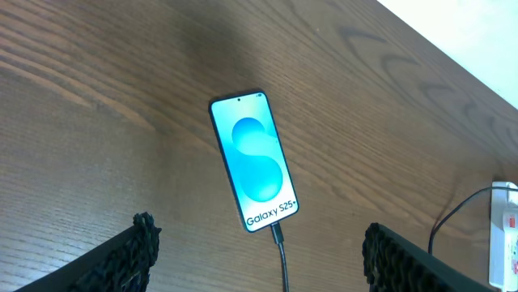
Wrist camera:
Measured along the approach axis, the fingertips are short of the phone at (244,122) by 22.0 cm.
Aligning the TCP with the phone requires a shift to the left.
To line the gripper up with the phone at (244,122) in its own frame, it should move 2.0 cm left and 4.0 cm down.
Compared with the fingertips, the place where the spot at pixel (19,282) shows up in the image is lower.
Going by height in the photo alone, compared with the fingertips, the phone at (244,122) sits higher.
